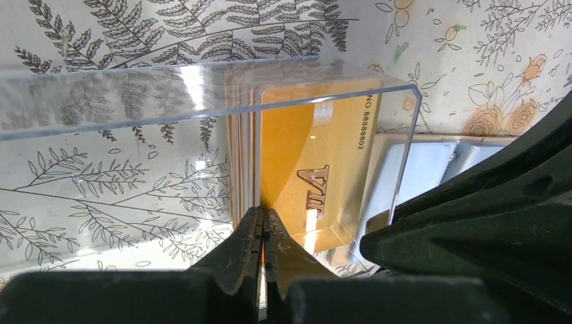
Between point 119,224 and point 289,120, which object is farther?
point 119,224

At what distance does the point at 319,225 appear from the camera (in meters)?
0.163

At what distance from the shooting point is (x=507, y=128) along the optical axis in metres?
0.270

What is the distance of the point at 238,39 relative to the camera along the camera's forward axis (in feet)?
0.506

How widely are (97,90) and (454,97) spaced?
209mm

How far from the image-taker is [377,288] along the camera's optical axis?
33 mm

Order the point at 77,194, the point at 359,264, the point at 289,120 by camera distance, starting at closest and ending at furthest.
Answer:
the point at 289,120 → the point at 77,194 → the point at 359,264

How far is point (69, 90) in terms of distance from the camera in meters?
0.127

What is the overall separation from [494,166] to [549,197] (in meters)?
0.034

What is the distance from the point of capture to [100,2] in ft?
0.414

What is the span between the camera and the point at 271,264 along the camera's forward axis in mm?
84

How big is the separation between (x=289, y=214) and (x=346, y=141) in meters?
0.040

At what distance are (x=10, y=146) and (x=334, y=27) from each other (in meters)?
0.153

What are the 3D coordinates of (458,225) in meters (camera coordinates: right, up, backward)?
(0.064, -0.023, -0.129)

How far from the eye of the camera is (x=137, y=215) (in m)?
0.171

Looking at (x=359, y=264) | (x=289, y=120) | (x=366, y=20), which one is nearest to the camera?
(x=289, y=120)

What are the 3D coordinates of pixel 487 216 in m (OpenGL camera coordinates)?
(0.069, -0.019, -0.121)

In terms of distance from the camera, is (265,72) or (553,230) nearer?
(553,230)

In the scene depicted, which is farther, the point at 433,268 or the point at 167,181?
the point at 167,181

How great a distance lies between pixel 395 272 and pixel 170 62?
5.46 inches

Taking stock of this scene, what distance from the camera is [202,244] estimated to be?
198 mm

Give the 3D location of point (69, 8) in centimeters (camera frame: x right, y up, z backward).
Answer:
(-8.0, 5.7, -12.3)

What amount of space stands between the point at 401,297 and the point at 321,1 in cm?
15.7
